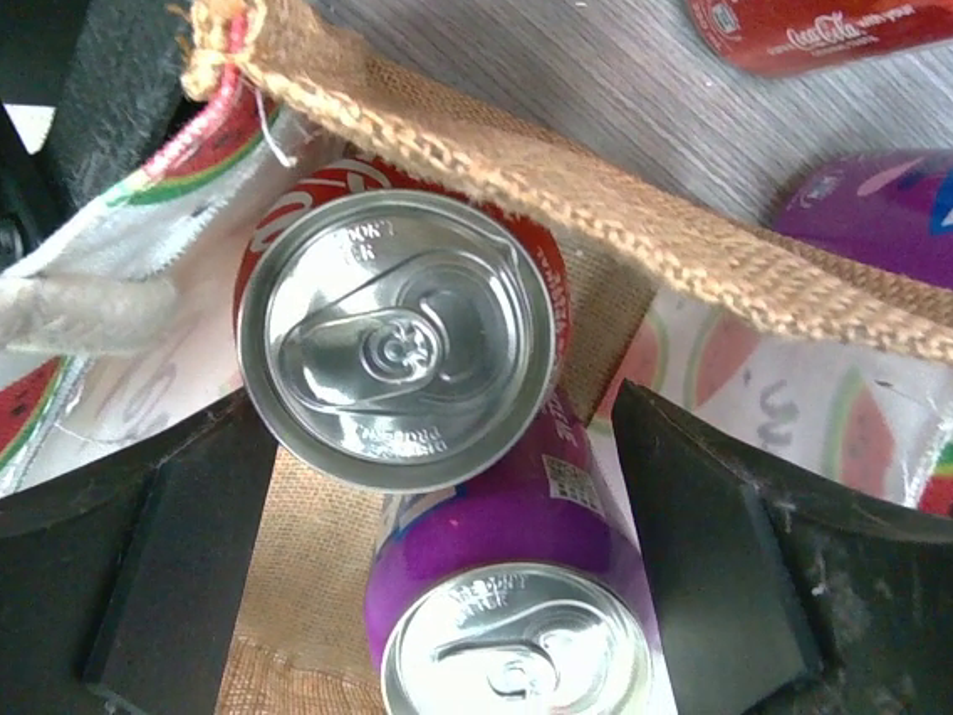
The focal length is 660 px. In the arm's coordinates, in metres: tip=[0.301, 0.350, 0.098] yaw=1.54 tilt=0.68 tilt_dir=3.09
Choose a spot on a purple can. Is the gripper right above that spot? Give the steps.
Purple can: at (514, 640)
Where the gripper would land: (444, 398)
Offset right in the image: about 0.013 m
Offset up in the image: about -0.040 m
Image right, in the arm's axes = (cos(yaw), sin(yaw)) = (cos(1.54), sin(1.54)) = (0.031, 1.000)
Image up, in the arm's axes = (-sin(yaw), cos(yaw)) = (-1.000, 0.031)
Move = offset right * image right + offset up * image up = 0.013 * (0.031, 1.000) + (-0.040) * (-1.000, 0.031) = (0.040, 0.012) m
New position = tip + move = (0.301, 0.350) + (0.040, 0.012) = (0.341, 0.362) m
Length of the move = sqrt(0.040^2 + 0.012^2) = 0.042 m
Lined up (within 0.02 m)? 0.042 >= 0.02, so no
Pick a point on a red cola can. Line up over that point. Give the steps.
Red cola can: at (400, 349)
Where the gripper would land: (444, 398)
Offset right in the image: about -0.008 m
Offset up in the image: about 0.020 m
Image right, in the arm's axes = (cos(yaw), sin(yaw)) = (cos(1.54), sin(1.54)) = (0.031, 1.000)
Image up, in the arm's axes = (-sin(yaw), cos(yaw)) = (-1.000, 0.031)
Move = offset right * image right + offset up * image up = -0.008 * (0.031, 1.000) + 0.020 * (-1.000, 0.031) = (-0.020, -0.007) m
New position = tip + move = (0.301, 0.350) + (-0.020, -0.007) = (0.281, 0.343) m
Length of the move = sqrt((-0.020)^2 + (-0.007)^2) = 0.021 m
Lined up already (within 0.02 m)? 0.021 >= 0.02, so no
